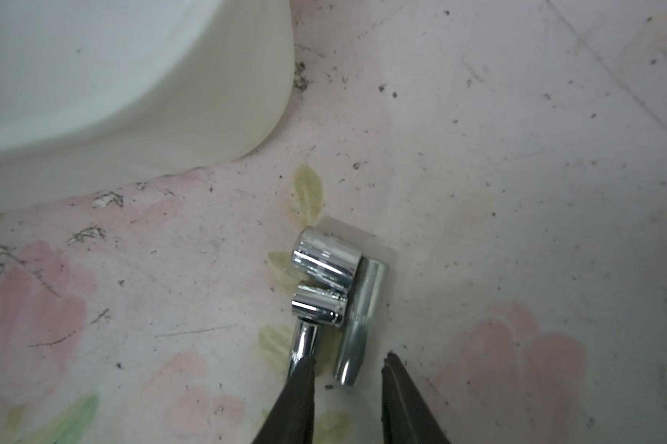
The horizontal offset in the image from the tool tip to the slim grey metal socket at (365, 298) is 0.3 inches to the right.
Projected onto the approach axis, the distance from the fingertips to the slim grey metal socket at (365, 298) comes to 0.7 inches.
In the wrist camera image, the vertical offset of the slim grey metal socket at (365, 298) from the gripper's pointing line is 0.7 inches up.
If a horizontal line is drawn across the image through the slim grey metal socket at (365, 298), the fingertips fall below it.
